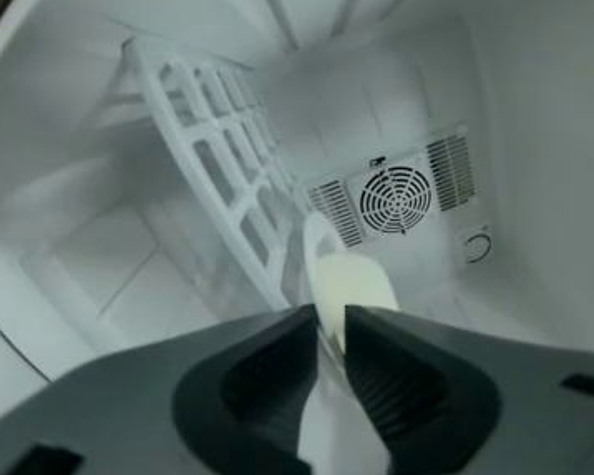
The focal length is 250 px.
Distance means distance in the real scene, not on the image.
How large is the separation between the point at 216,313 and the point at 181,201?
0.459 feet

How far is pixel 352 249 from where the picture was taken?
0.982 ft

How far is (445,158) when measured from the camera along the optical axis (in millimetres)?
229

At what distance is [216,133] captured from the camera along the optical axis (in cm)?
10.0

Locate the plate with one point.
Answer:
(349, 279)

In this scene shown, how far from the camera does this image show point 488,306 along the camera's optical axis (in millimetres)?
272

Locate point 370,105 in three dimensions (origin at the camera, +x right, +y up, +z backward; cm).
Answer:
(6.9, 12.4, -20.7)

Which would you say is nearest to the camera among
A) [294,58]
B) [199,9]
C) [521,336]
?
[199,9]

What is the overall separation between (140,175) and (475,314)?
427 millimetres

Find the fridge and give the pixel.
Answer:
[586,92]

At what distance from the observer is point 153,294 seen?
234 millimetres

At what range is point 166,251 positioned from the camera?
267mm

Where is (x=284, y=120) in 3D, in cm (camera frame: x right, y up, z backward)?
(-1.4, 11.0, -22.2)

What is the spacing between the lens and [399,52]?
17.6 centimetres

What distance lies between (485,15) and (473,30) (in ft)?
0.082

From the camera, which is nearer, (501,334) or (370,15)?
(370,15)

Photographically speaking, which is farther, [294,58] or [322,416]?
[322,416]

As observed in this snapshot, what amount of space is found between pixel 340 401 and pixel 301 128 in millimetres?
311

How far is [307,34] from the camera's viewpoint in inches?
5.08
